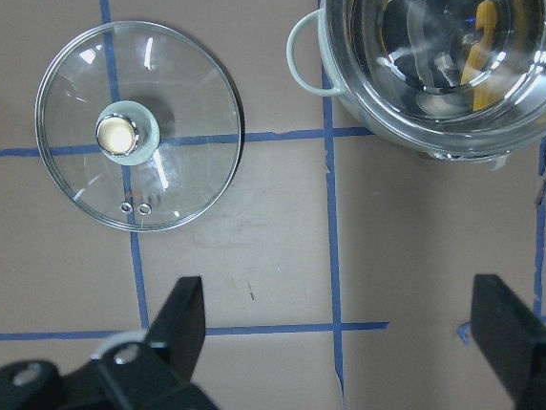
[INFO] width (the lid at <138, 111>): 23.6 centimetres.
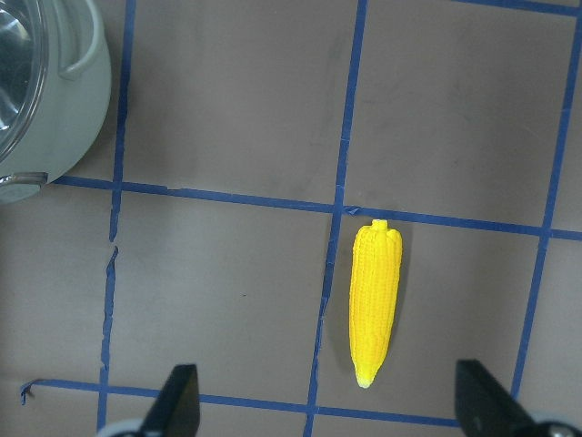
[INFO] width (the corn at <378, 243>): 4.8 centimetres.
